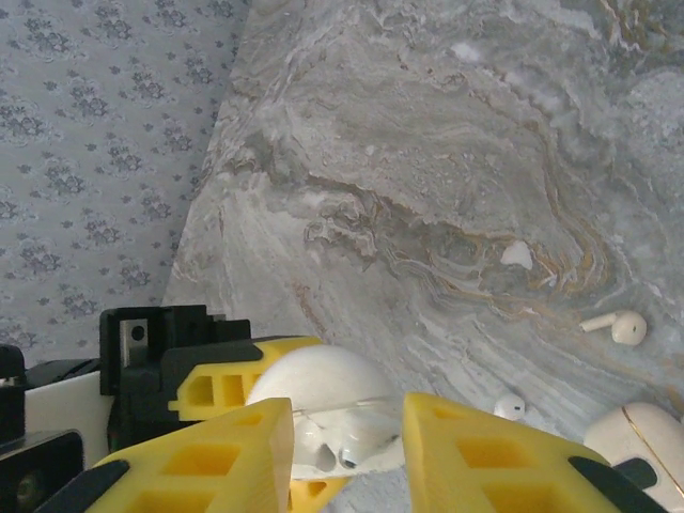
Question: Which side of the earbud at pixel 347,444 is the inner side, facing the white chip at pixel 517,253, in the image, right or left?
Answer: Right.

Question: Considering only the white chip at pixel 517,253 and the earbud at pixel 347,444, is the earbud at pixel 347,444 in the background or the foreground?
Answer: The foreground.

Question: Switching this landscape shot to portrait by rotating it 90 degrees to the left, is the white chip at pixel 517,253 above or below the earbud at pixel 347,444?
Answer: Above.

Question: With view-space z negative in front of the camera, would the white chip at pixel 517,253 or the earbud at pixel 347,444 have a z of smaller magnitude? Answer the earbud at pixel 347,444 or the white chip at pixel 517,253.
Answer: The earbud.

